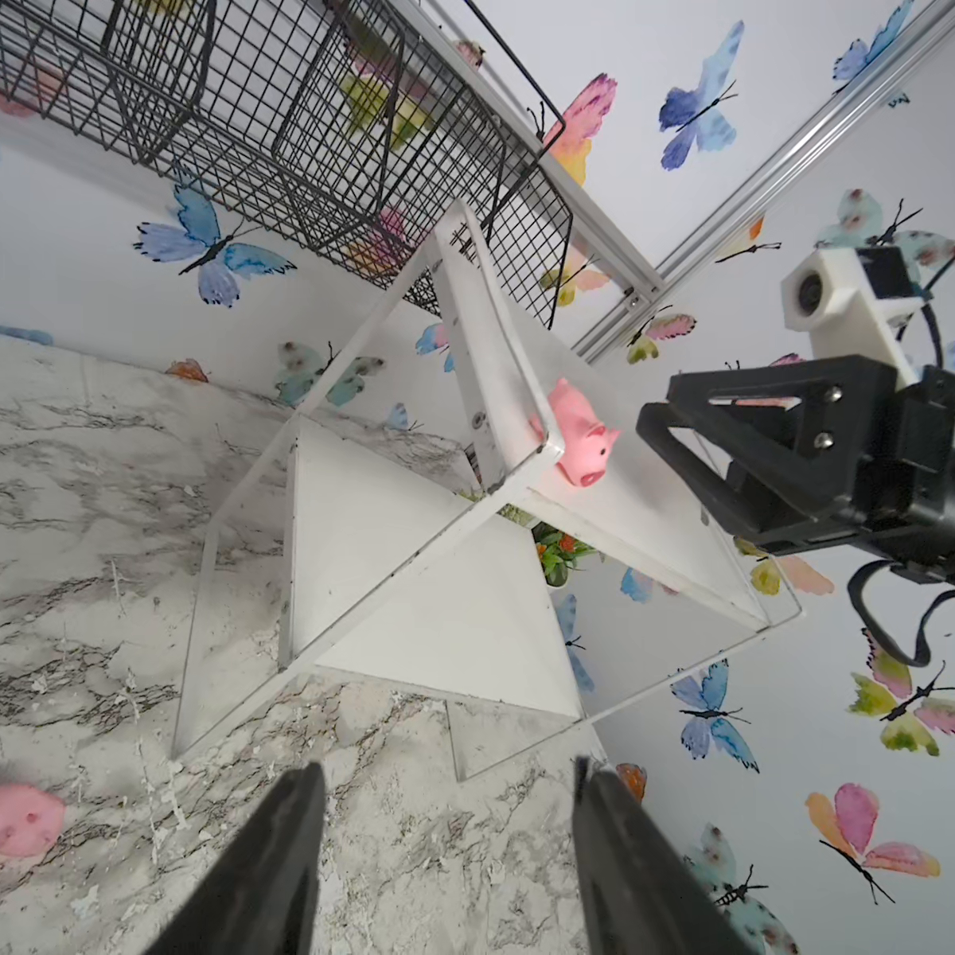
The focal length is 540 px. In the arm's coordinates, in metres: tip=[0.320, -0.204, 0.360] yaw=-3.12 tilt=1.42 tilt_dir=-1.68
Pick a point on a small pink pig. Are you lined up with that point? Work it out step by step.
Small pink pig: at (589, 439)
Where the gripper would land if it went straight down: below the picture
Offset right in the picture ≈ 0.067 m
Offset up in the picture ≈ 0.150 m
Picture right, in the arm's axes = (cos(yaw), sin(yaw)) = (cos(-3.12), sin(-3.12)) = (-1.000, -0.022)
Picture up, in the arm's axes = (-sin(yaw), cos(yaw)) = (0.022, -1.000)
Move = offset right × picture right + offset up × picture up = 0.067 × (-1.000, -0.022) + 0.150 × (0.022, -1.000) = (-0.064, -0.151) m
Target = tip + move = (0.320, -0.204) + (-0.064, -0.151) = (0.256, -0.355) m
Length of the move = √((-0.064)² + (-0.151)²) = 0.164 m
Lined up (within 0.02 m)? 0.164 ≥ 0.02, so no
